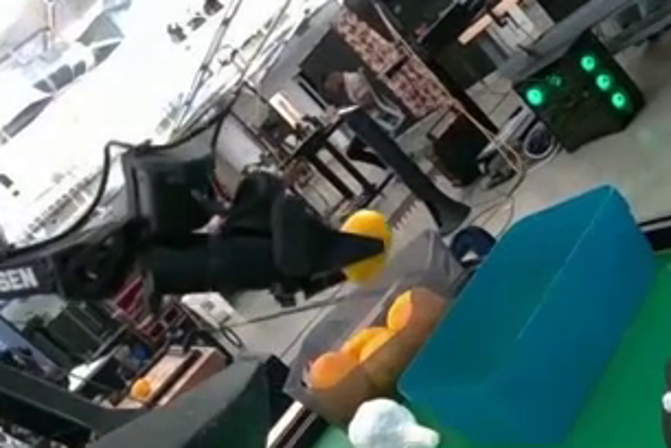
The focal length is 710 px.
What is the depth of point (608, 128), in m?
3.51
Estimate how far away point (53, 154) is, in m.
4.25
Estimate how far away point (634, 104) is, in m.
3.45
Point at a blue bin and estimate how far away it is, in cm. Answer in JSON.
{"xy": [501, 376], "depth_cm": 42.7}
